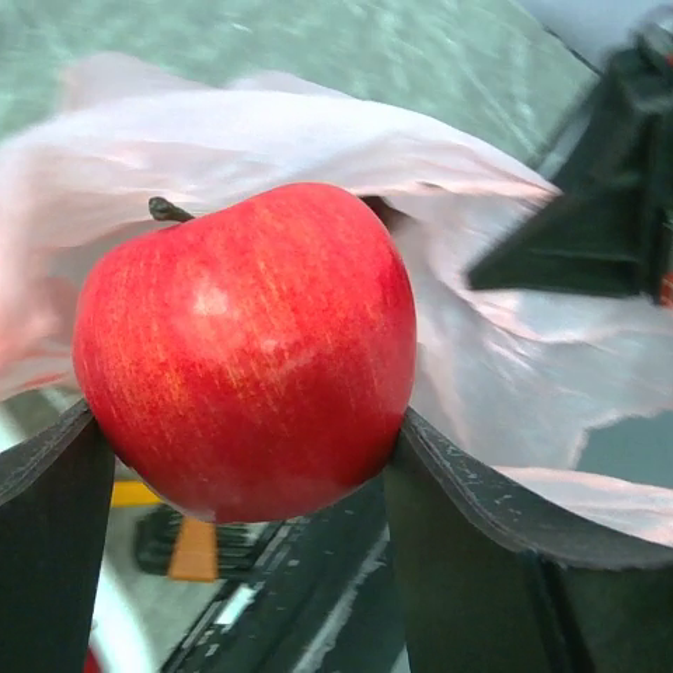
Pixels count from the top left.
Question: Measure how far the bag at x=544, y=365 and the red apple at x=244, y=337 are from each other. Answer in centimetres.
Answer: 27 centimetres

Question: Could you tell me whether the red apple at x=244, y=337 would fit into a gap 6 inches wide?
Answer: Yes

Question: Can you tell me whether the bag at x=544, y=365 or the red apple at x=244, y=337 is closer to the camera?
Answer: The red apple

